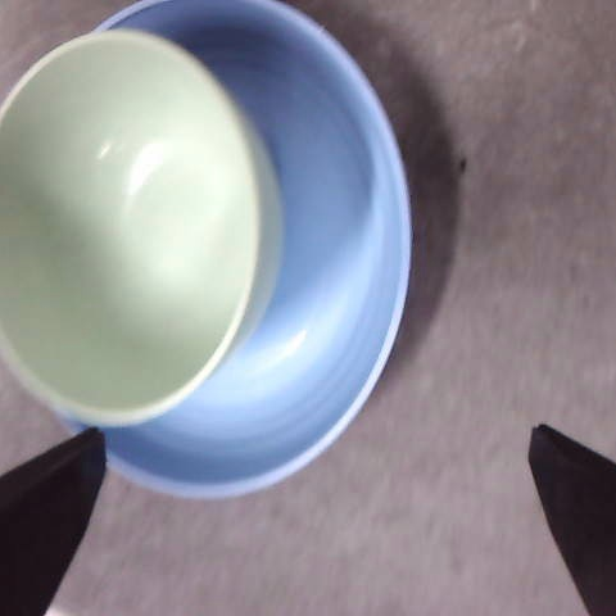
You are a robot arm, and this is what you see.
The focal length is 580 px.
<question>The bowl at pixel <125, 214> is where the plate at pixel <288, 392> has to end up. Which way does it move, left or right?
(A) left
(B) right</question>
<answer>(A)</answer>
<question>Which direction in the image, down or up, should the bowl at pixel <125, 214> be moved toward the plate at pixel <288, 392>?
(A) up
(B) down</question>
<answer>(B)</answer>
